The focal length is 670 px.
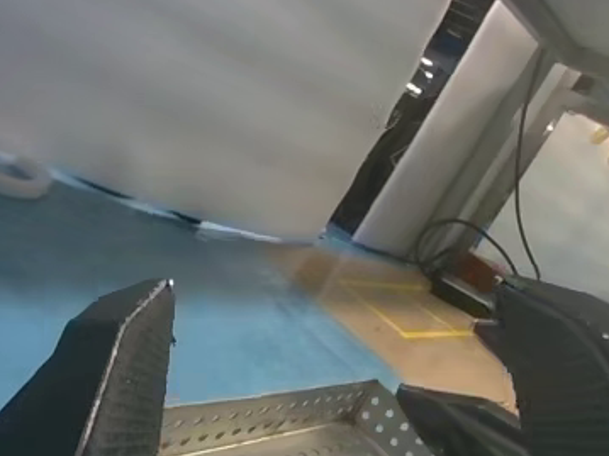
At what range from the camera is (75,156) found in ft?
2.035

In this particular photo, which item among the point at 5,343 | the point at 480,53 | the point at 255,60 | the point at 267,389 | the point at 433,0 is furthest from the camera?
the point at 480,53

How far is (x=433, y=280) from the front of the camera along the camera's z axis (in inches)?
41.41

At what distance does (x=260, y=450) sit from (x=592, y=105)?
2.984 ft

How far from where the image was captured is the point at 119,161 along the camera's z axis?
65.1cm

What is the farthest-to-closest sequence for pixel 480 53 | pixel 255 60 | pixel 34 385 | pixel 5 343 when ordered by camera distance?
1. pixel 480 53
2. pixel 255 60
3. pixel 5 343
4. pixel 34 385

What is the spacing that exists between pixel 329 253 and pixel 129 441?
85.3cm

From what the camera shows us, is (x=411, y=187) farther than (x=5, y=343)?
Yes

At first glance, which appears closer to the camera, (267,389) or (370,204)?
(267,389)

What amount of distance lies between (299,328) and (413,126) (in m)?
0.500

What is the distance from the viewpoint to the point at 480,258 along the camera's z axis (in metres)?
1.136

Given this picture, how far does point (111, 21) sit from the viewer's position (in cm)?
56.2

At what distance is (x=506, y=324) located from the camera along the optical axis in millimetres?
105

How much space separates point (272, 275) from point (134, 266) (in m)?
0.203

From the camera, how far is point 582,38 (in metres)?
0.896

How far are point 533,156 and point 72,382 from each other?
1.170 m

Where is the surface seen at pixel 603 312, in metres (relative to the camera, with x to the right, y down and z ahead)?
(0.038, 0.011, 0.087)

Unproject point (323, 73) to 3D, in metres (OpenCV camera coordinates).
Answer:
(0.021, -0.173, 0.751)

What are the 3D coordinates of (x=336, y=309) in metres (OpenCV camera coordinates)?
(0.035, 0.090, 0.732)

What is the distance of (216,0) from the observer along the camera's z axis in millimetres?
611

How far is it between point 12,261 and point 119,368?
41.6cm

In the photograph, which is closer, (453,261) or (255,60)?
(255,60)

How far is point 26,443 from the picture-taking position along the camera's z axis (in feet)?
0.214
